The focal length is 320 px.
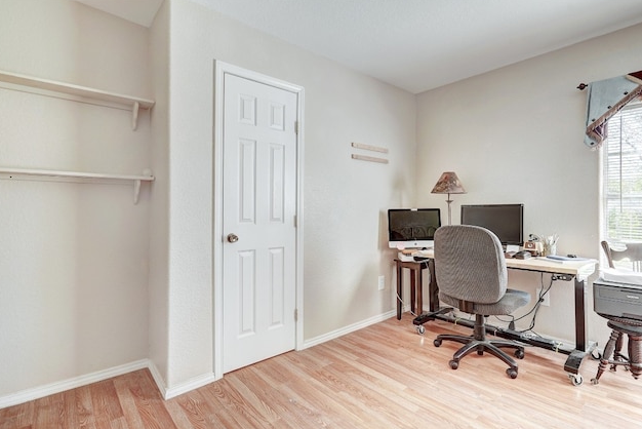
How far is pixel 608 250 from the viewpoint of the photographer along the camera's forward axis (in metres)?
2.23

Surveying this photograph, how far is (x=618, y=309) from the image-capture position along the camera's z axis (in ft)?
6.48

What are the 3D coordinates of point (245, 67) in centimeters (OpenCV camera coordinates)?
(-54, -106, 228)

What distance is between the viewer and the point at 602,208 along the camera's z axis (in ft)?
8.07

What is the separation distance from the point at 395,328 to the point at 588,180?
6.63ft

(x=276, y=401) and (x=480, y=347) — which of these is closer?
(x=276, y=401)

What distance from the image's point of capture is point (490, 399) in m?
1.89

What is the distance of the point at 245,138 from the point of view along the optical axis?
89.7 inches

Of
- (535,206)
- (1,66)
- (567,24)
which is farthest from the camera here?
(535,206)

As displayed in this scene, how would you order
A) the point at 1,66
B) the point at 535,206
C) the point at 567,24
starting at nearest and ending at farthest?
the point at 1,66
the point at 567,24
the point at 535,206

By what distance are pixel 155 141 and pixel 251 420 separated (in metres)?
1.84

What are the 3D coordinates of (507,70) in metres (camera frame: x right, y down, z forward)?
(1.73, -1.34, 2.96)

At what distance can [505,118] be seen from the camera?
117 inches

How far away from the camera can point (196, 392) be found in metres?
1.97

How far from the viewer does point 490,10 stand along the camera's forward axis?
6.94 ft

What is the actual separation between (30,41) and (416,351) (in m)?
3.33

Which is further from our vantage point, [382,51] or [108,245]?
[382,51]

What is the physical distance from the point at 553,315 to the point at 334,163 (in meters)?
2.25

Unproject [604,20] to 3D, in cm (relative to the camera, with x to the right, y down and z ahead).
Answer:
(200, -137, 223)

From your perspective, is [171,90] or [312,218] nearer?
[171,90]

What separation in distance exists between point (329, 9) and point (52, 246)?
2.33m

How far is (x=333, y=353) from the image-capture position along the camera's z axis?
253 centimetres

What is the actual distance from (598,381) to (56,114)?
12.5 ft
